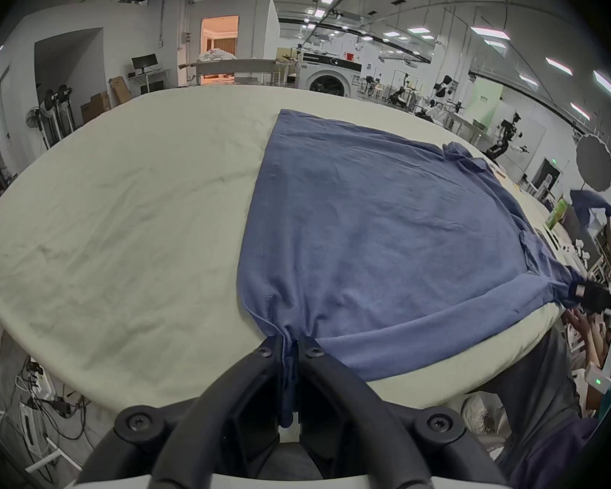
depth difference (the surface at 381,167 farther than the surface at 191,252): 150 mm
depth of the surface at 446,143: 642 mm
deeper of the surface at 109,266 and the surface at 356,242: the surface at 356,242
